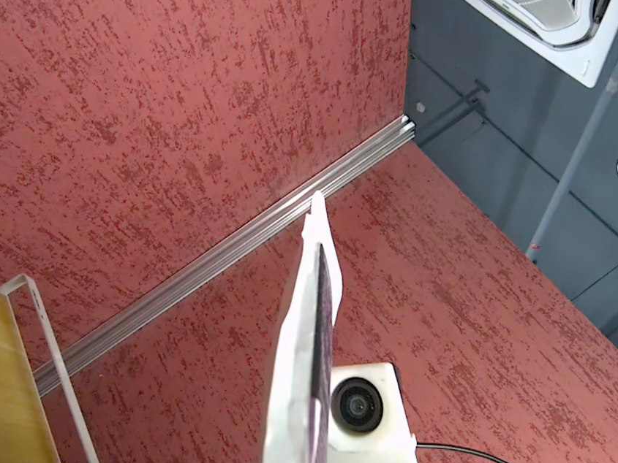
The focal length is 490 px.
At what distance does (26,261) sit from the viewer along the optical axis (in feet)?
2.240

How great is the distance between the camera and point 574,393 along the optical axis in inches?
29.48

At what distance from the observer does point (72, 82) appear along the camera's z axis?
542mm

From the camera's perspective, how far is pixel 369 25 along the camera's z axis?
74.4cm

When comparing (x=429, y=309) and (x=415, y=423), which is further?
(x=429, y=309)

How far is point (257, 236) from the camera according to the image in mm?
933

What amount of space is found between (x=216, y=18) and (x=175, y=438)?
61.2 centimetres

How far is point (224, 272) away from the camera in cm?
93.2

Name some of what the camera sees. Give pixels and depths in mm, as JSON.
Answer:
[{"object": "bag", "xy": [298, 399], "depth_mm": 88}]

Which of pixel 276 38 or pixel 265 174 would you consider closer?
pixel 276 38

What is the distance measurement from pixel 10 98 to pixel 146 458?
0.565 m

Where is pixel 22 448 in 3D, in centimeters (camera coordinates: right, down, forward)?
(-18.6, 13.2, 30.4)

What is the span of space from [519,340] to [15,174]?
0.756 meters

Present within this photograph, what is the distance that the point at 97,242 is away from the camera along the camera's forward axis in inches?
28.94

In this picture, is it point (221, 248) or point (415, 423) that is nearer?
point (415, 423)

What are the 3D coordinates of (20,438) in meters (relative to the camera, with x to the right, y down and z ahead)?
(-0.189, 0.127, 0.307)

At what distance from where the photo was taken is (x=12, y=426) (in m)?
0.306

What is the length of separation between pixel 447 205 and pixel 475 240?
8.1 centimetres
